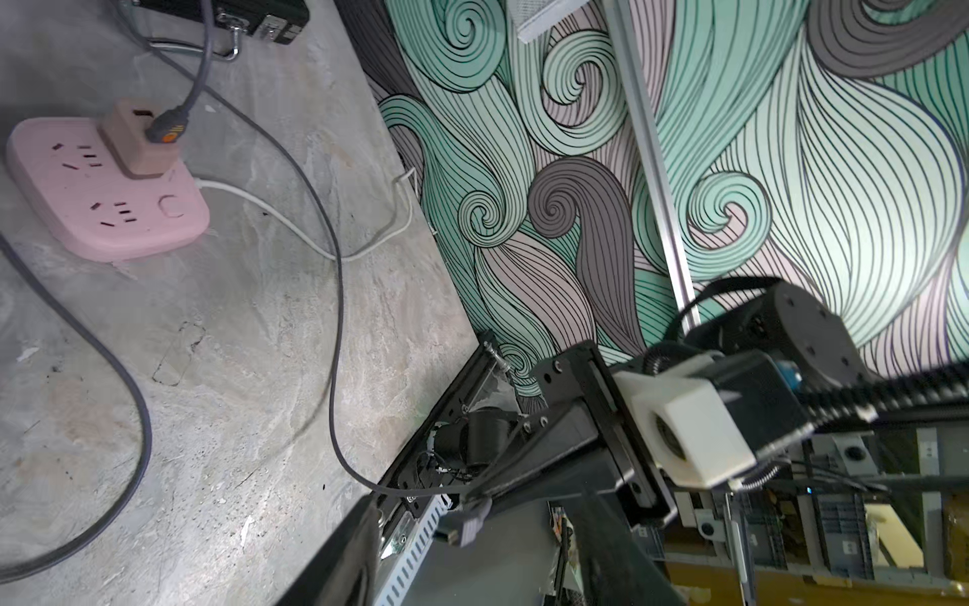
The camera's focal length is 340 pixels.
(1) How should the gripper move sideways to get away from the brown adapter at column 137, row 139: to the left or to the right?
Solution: right
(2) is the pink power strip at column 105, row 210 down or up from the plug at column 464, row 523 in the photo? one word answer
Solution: up
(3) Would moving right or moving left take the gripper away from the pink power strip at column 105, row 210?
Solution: right
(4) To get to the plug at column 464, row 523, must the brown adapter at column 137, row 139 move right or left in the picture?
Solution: right
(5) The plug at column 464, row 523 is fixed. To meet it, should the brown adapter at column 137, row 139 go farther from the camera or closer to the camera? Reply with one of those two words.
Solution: closer
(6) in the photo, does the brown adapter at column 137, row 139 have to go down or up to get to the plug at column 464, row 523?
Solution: down
